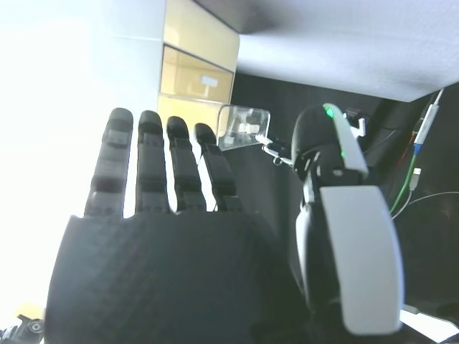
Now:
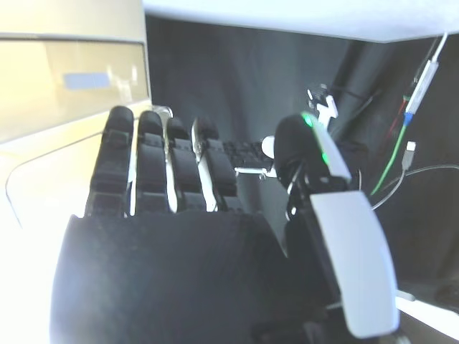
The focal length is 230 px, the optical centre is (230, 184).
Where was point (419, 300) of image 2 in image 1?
[422, 313]
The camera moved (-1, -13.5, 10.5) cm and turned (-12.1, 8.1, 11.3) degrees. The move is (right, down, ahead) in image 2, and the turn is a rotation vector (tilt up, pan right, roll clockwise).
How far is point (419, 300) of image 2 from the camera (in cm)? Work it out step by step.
In image 1: (422, 313)
Lens distortion: too large to triangulate
Depth ≈ 40.5 cm
